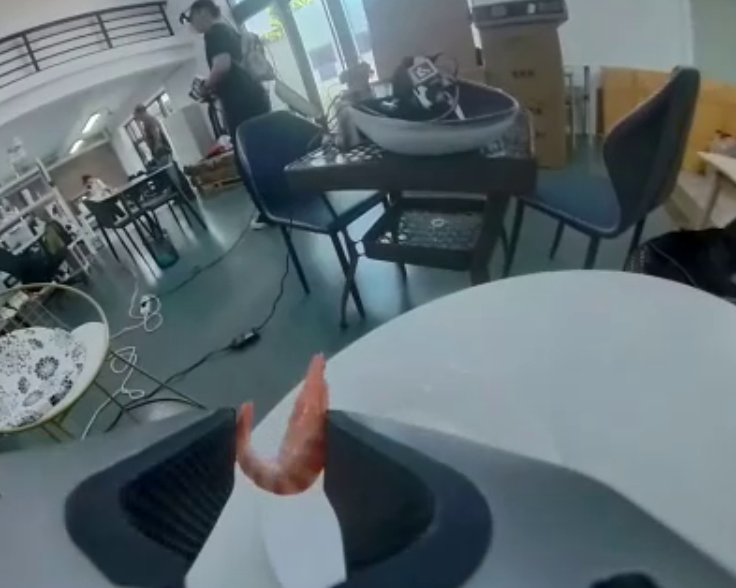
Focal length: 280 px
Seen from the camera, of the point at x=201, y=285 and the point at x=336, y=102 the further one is the point at x=201, y=285.
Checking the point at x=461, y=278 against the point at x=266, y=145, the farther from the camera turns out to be the point at x=461, y=278.
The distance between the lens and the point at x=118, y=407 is 0.9 metres.
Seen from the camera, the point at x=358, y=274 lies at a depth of 1.4 metres.
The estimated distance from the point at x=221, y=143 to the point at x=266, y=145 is 3.6 metres.
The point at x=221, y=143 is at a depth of 3.6 metres.
